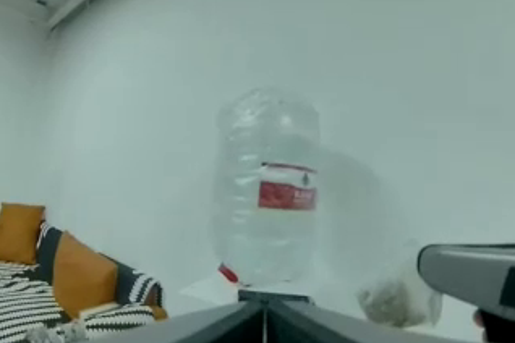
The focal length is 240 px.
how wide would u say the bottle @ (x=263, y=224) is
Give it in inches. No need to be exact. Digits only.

9

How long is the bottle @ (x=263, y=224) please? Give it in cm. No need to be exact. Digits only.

45

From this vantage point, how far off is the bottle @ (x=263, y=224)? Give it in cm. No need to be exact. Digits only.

52

